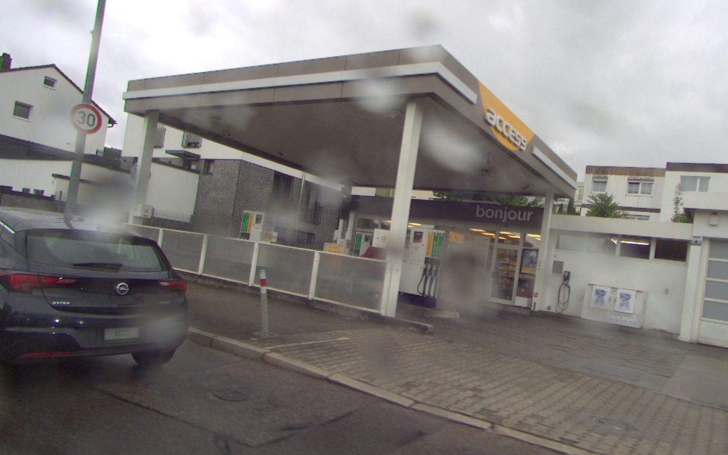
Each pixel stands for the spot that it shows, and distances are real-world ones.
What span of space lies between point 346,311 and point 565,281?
10.6m

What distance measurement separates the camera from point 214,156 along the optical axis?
87.8 feet

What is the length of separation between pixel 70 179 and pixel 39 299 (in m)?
21.1

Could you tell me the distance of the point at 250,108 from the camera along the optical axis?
13.0 metres

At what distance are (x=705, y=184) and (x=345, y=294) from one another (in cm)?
3435

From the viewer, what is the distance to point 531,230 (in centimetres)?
1874

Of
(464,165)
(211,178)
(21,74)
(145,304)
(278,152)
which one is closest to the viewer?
(145,304)

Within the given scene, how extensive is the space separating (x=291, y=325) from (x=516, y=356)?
3.80 meters

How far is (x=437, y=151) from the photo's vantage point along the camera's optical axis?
15.0 meters

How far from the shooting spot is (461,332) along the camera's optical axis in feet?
34.6

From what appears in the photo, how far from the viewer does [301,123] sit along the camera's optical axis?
48.1 feet

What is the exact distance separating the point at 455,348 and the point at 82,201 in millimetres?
20102

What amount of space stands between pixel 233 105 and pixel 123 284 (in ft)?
30.5

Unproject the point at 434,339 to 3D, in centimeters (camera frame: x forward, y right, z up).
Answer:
(885, 124, -189)

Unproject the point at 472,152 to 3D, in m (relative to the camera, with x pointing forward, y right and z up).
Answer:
(14.31, 3.06, 2.05)

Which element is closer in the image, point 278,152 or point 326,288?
point 326,288

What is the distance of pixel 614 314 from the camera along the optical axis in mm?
15715

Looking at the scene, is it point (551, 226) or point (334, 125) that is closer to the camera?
point (334, 125)

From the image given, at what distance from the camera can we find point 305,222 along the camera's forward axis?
29492 millimetres

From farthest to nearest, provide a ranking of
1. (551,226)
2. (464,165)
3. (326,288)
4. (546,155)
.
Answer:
1. (551,226)
2. (464,165)
3. (546,155)
4. (326,288)

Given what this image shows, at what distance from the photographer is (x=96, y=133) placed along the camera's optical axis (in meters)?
11.3

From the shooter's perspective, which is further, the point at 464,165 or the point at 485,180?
the point at 485,180

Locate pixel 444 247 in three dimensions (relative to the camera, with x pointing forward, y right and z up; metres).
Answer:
(13.03, 2.07, -0.48)
